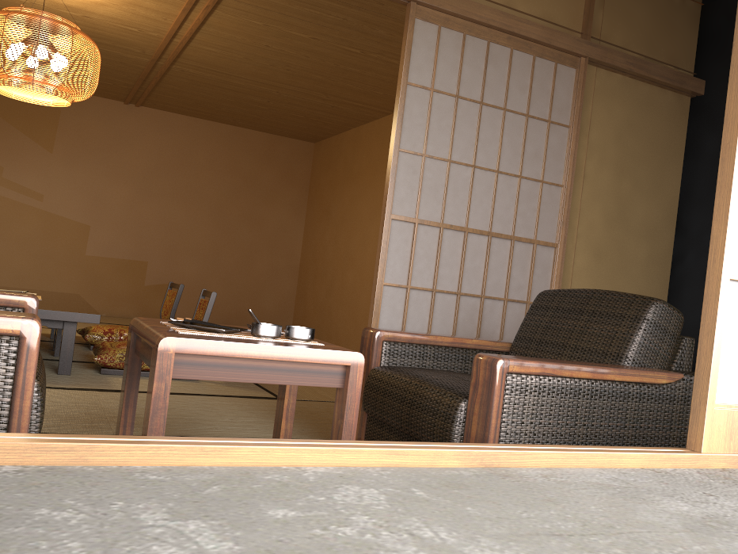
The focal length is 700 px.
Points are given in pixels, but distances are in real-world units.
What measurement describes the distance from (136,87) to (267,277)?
2.83 meters

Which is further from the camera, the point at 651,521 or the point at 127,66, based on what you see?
the point at 127,66

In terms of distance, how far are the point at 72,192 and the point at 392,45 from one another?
4529 millimetres

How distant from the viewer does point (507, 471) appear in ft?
4.12

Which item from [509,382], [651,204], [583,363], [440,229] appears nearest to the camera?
[509,382]

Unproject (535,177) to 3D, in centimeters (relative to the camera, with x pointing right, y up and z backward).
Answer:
(109, 65, -460)

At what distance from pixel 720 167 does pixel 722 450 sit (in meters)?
0.63

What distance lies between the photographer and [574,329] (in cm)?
255

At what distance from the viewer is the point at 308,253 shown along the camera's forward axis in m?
8.92

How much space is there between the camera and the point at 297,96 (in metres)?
6.98

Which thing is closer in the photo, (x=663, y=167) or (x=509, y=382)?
(x=509, y=382)

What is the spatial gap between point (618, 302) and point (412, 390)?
81cm

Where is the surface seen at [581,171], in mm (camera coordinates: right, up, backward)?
(1077, 534, -3576)

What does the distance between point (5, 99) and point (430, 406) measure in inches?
286

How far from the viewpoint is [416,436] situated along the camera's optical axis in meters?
2.18

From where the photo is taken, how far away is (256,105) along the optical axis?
24.7ft

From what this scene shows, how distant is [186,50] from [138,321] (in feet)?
14.8

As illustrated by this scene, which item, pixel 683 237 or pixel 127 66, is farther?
pixel 127 66

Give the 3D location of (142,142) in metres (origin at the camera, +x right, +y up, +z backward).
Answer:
(-2.68, 1.59, -8.26)

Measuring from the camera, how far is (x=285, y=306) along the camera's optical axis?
29.9 feet

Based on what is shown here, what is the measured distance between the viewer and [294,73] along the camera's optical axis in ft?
20.4

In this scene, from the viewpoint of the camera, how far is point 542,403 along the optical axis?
197cm

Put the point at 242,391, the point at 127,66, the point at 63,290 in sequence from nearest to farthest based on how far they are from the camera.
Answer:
1. the point at 242,391
2. the point at 127,66
3. the point at 63,290
